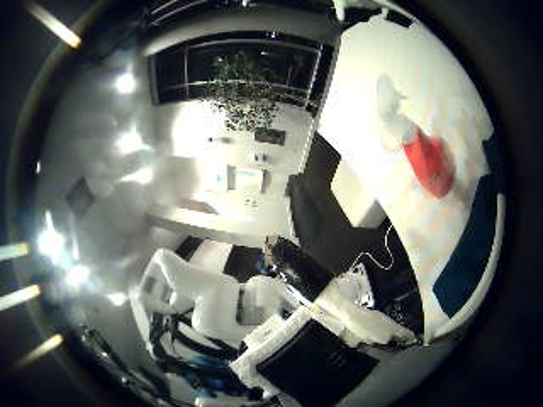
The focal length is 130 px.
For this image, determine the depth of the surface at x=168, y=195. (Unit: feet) That's 10.6 ft.
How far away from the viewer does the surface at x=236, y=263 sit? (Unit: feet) It's 12.1 ft away.
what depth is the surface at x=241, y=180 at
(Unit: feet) It's roughly 10.9 ft from the lens.
